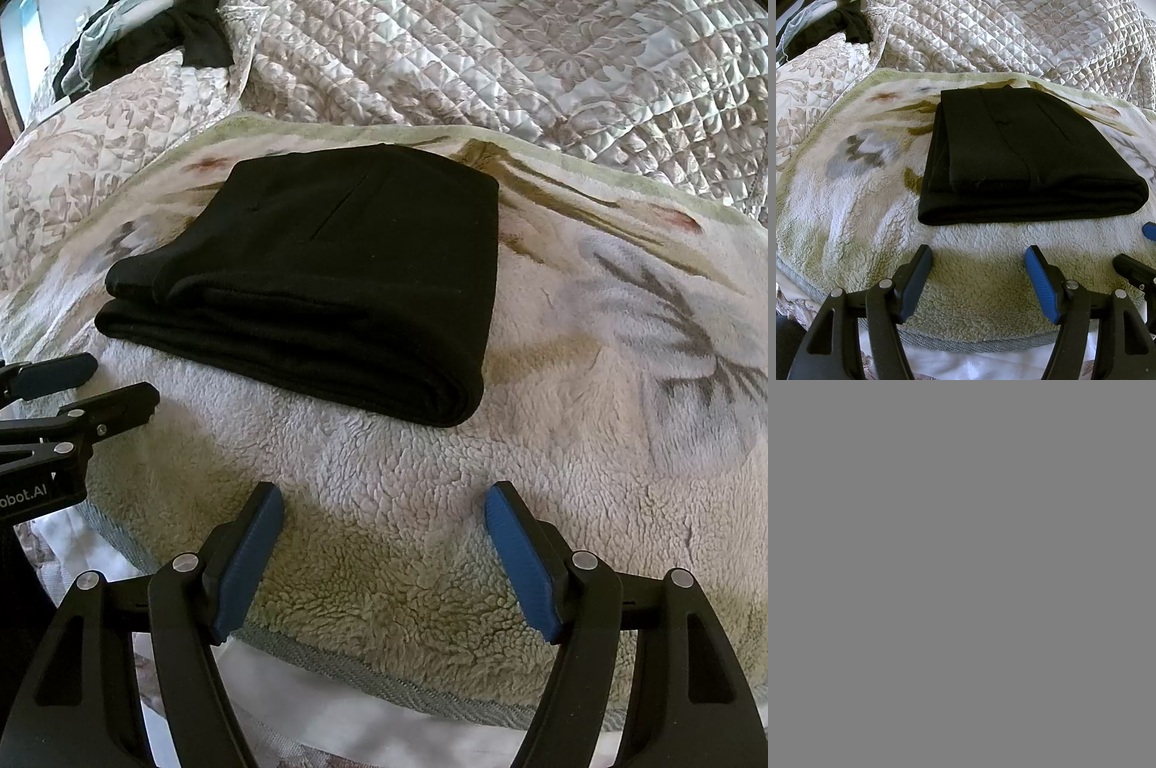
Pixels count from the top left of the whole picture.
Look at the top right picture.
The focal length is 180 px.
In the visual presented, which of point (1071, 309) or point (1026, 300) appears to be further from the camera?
point (1026, 300)

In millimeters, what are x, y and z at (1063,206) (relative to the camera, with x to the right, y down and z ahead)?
(71, 11, 117)

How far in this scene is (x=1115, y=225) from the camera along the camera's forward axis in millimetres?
119

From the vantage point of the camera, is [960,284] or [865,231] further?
[865,231]

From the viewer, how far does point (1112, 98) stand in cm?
34.6

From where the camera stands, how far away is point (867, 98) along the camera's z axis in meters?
0.265

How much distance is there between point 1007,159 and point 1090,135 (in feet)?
0.408

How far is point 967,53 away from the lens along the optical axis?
1.203ft

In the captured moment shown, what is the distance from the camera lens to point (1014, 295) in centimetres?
9.5

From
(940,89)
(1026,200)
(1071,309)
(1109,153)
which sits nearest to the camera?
(1071,309)

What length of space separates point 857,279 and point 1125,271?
20.0 cm

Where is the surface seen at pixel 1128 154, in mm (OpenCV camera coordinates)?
(249, -60, 189)

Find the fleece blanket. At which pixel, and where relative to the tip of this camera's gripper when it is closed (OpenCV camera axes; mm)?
(843,205), offset (-117, -31, 4)

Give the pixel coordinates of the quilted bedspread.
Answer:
(1039,38)

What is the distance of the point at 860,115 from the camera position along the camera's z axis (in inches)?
8.96

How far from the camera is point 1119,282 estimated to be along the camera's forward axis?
0.088 metres

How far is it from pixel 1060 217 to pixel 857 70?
496mm

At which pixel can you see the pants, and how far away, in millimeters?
(1027, 157), 119 millimeters

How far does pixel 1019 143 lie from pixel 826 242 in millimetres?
180

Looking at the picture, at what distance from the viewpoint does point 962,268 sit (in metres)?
0.107
